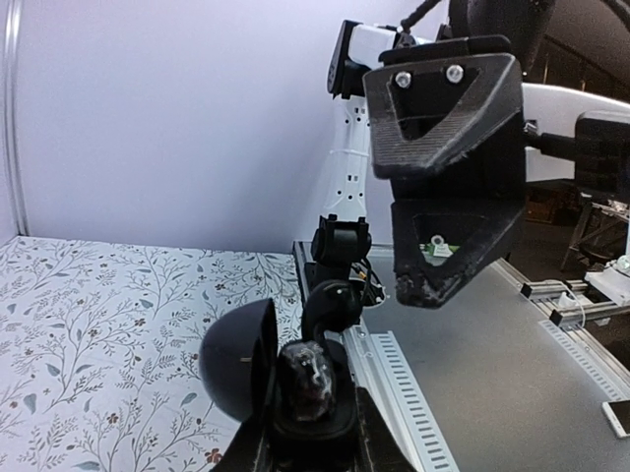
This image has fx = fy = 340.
Work out how far the point at (166, 31) is from the camera's viewpoint.
(A) 31 in (B) 16 in (C) 22 in
(C) 22 in
Find the distance between the point at (508, 291) and the camera.
(A) 6 in (B) 12 in (C) 26 in (D) 3 in
(C) 26 in
Is the point at (319, 399) at a shallower depth than the point at (238, 37)?
(A) No (B) Yes
(B) Yes
